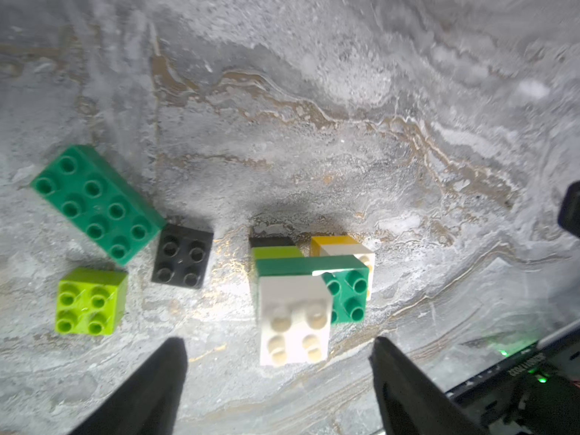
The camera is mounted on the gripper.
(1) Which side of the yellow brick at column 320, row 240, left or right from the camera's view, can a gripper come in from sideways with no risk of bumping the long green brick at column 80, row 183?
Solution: Right
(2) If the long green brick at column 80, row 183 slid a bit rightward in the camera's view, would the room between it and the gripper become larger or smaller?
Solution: Smaller
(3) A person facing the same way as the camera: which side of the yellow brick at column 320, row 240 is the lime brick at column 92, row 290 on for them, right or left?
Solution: Left
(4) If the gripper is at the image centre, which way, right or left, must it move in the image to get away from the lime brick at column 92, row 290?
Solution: Right
